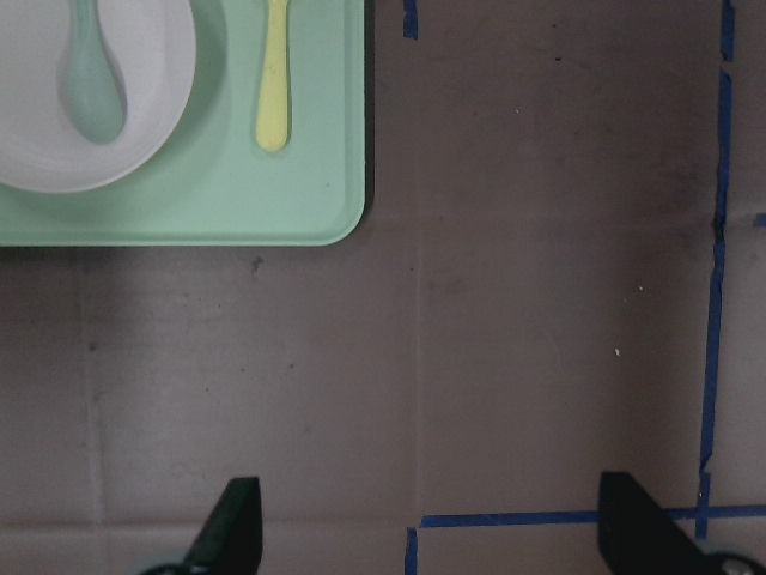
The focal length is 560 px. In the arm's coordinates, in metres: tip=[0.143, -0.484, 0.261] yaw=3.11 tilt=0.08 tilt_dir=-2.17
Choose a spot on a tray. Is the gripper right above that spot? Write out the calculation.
Tray: at (211, 188)
Spot straight below the gripper: (390, 350)
Offset right in the image ≈ -0.129 m
Offset up in the image ≈ 0.124 m
Image right, in the arm's axes = (cos(yaw), sin(yaw)) = (cos(3.11), sin(3.11)) = (-1.000, 0.032)
Image up, in the arm's axes = (-sin(yaw), cos(yaw)) = (-0.032, -1.000)
Move = offset right × image right + offset up × image up = -0.129 × (-1.000, 0.032) + 0.124 × (-0.032, -1.000) = (0.125, -0.128) m
New position = tip + move = (0.143, -0.484) + (0.125, -0.128) = (0.268, -0.612) m
Length of the move = √(0.125² + (-0.128)²) = 0.179 m
Lined up (within 0.02 m)? 0.179 ≥ 0.02, so no
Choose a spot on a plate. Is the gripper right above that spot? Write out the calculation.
Plate: at (46, 156)
Spot straight below the gripper: (390, 350)
Offset right in the image ≈ -0.245 m
Offset up in the image ≈ 0.149 m
Image right, in the arm's axes = (cos(yaw), sin(yaw)) = (cos(3.11), sin(3.11)) = (-1.000, 0.032)
Image up, in the arm's axes = (-sin(yaw), cos(yaw)) = (-0.032, -1.000)
Move = offset right × image right + offset up × image up = -0.245 × (-1.000, 0.032) + 0.149 × (-0.032, -1.000) = (0.240, -0.157) m
New position = tip + move = (0.143, -0.484) + (0.240, -0.157) = (0.383, -0.641) m
Length of the move = √(0.240² + (-0.157)²) = 0.287 m
Lined up (within 0.02 m)? 0.287 ≥ 0.02, so no
